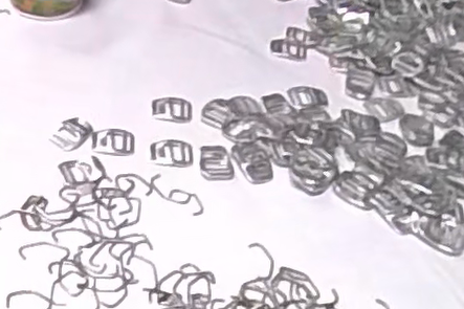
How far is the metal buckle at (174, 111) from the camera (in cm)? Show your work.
Edges: (151, 110), (192, 110)
Real size ≈ 3.9 cm
Size in pixels = 192 − 151 = 41 px
Focal length ≈ 680 px
Distance from the camera = focal length × real size ÷ size in pixels = 680 × 3.9 ÷ 41 = 64.7 cm
